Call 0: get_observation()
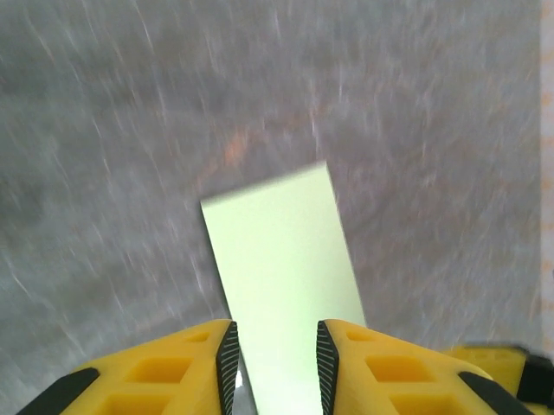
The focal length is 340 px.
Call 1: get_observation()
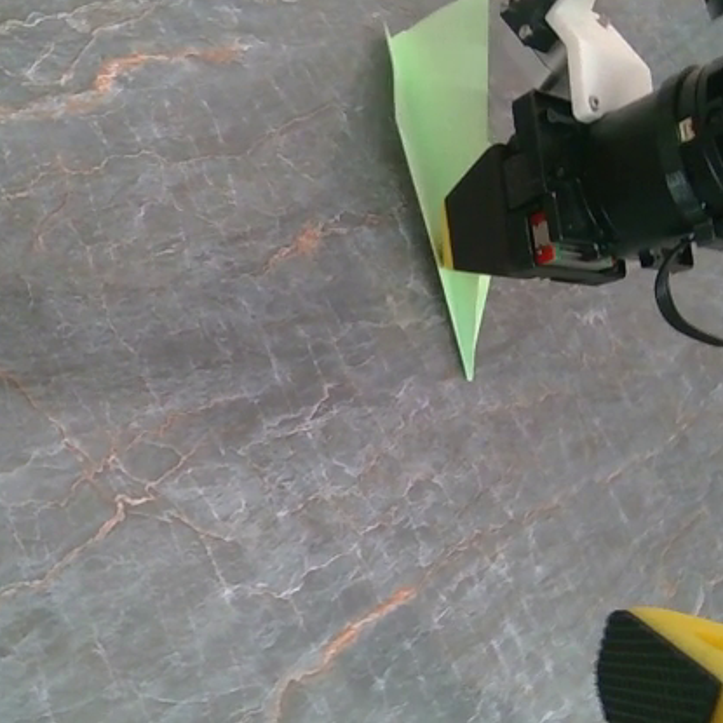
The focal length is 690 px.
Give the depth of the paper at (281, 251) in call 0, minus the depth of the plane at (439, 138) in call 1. -160 mm
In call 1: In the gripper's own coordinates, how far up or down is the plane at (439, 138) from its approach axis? Up: 31 mm
